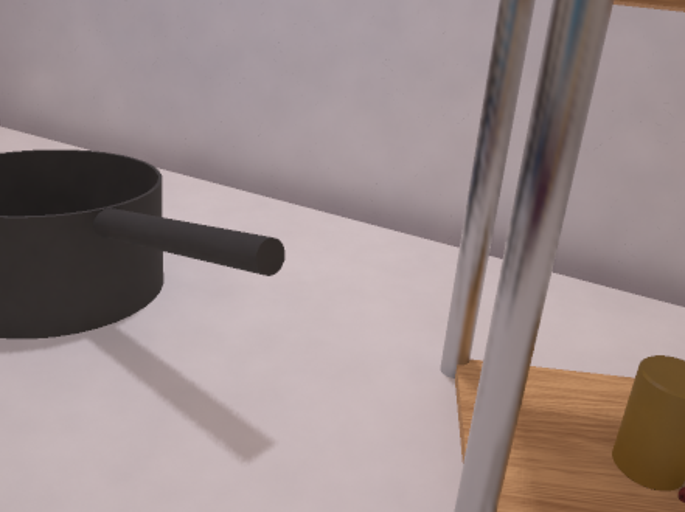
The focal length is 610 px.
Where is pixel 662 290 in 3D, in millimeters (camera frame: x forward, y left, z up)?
(611, -335, -37)

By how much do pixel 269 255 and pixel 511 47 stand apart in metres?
0.18

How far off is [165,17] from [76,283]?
19.09 inches

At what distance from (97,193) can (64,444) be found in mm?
282

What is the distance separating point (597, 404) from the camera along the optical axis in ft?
1.33

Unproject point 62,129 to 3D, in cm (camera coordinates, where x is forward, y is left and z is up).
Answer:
(96.7, 43.1, 19.7)

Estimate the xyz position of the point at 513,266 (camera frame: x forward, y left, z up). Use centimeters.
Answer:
(24.2, -7.0, -0.4)

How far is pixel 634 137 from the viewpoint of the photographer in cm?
57.5

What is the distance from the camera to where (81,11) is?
2.845ft

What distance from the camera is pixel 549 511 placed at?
1.044ft

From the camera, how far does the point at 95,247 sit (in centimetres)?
44.6

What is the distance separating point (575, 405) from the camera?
0.40 m

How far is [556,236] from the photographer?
0.769ft

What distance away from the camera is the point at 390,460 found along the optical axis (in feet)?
1.19

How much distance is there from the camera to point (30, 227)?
0.42m
